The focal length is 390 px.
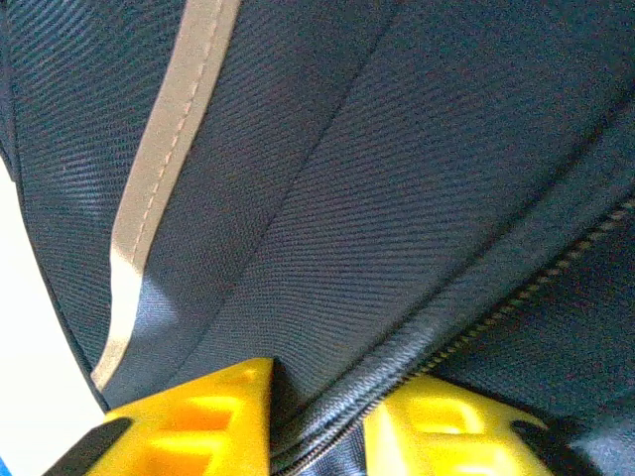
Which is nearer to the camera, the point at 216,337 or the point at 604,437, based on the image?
the point at 604,437

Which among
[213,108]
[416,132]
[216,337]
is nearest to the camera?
[416,132]

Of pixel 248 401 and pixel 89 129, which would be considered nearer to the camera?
pixel 248 401

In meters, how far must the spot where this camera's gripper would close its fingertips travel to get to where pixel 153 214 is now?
0.063

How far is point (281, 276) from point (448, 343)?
42 millimetres

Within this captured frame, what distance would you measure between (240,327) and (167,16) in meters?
0.076

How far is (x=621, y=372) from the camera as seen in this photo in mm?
61

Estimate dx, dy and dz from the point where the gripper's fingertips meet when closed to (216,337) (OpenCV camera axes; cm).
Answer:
(-3.0, -0.4, 2.1)

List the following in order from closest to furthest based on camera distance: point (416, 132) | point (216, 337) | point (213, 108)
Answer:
point (416, 132) < point (213, 108) < point (216, 337)

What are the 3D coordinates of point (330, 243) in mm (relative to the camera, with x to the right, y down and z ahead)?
(3, 1, 72)

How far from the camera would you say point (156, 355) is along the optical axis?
0.447 ft

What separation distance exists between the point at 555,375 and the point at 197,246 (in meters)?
0.085

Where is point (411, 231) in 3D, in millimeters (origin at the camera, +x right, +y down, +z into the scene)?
(16, -1, 65)

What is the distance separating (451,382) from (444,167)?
0.146 ft

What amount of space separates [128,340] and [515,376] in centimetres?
12.9

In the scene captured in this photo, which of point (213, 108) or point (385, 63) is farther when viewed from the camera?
point (213, 108)

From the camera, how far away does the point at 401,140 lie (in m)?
0.063

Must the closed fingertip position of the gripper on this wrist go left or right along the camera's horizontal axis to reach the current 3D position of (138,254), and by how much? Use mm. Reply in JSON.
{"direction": "left", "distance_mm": 56}

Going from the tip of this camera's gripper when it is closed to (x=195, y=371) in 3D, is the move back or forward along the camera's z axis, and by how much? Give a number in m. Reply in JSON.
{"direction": "forward", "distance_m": 0.028}

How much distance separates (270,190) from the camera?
0.277 feet

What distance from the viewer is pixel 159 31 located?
0.080 m

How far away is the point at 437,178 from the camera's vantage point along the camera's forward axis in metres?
0.061

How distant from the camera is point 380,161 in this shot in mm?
66

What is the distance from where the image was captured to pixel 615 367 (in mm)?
61

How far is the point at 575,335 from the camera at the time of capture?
0.061 m

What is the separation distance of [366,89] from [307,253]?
1.27 inches

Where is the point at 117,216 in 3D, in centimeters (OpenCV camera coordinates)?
(-5.9, -0.6, 11.5)
